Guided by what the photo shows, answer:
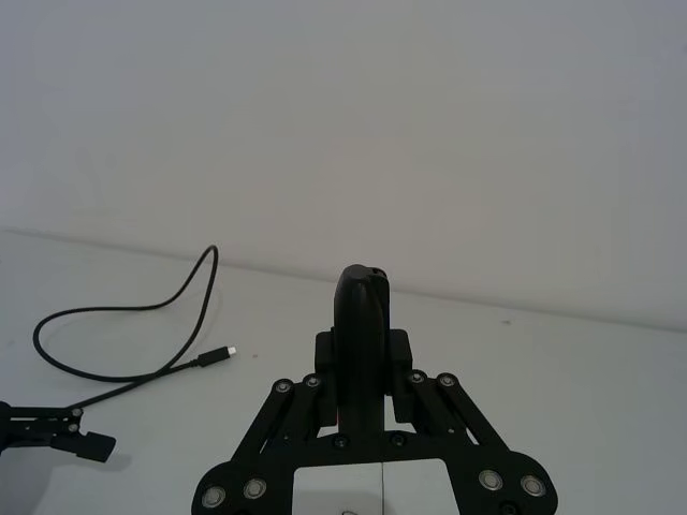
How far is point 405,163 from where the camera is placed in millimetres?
477

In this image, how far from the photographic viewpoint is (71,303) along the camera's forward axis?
0.467 metres

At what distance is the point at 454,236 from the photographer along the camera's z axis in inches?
19.86

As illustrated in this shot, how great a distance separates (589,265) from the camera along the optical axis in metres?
0.477

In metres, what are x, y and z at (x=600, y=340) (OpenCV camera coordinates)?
(0.258, 0.084, 0.423)

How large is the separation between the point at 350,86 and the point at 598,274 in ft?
1.147

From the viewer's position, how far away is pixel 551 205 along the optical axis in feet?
1.513

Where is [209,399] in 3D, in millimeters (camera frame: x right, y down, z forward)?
(-116, 122, 360)

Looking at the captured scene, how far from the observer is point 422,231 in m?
0.510

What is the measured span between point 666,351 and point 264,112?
1.600 feet

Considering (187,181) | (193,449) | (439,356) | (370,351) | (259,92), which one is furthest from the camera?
(187,181)

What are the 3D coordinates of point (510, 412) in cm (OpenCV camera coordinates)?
(13.2, 12.4, 33.5)

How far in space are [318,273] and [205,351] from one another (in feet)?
0.641

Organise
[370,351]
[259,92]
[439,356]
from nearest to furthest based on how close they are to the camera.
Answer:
[370,351], [439,356], [259,92]

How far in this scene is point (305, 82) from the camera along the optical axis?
45.7 centimetres

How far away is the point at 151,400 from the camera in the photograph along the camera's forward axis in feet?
1.169

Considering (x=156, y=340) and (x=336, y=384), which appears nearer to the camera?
(x=336, y=384)

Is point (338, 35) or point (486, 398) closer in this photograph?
point (486, 398)

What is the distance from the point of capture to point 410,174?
0.482 m

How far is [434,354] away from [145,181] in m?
0.430

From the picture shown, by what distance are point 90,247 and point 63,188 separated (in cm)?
9.5

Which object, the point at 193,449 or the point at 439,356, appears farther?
the point at 439,356

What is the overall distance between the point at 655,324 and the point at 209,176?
22.23 inches
